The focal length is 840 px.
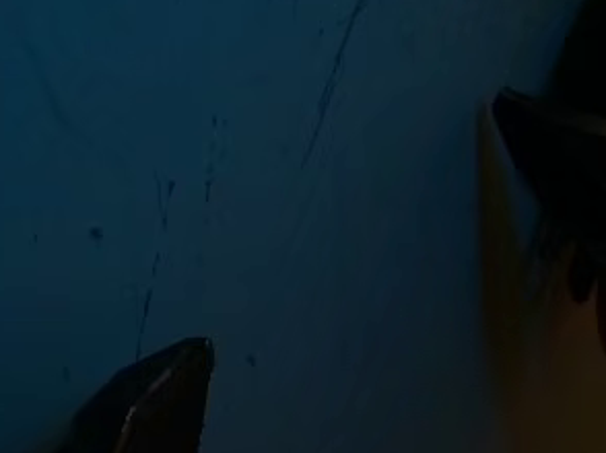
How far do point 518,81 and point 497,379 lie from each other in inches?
3.11

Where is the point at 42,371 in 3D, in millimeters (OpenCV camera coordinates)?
(-33, 19, 111)

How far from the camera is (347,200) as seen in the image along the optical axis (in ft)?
0.51

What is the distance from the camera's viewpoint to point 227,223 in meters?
0.13

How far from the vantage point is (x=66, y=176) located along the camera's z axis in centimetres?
10.7

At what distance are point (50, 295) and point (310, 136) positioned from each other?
0.168 feet

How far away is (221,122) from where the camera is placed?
0.12m

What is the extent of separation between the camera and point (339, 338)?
0.16 meters

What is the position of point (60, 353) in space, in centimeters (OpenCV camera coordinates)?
(-3.1, 1.6, 11.3)

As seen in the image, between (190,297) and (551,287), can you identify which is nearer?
(190,297)

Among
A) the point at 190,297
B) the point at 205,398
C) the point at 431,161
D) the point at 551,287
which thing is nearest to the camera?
the point at 205,398

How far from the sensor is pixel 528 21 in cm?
18.8

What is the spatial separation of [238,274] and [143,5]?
4.5 cm

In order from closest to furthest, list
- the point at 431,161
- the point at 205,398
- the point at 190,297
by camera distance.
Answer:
the point at 205,398, the point at 190,297, the point at 431,161

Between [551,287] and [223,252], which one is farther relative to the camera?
[551,287]

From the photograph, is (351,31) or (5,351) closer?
(5,351)

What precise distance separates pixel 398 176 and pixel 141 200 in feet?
0.21

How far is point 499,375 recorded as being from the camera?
0.22 m

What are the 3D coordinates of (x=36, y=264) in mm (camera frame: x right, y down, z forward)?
(-32, 5, 107)

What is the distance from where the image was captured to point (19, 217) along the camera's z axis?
0.10m

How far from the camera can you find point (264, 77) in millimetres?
129

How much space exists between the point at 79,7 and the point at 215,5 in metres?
0.02

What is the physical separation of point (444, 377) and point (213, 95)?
0.10 m
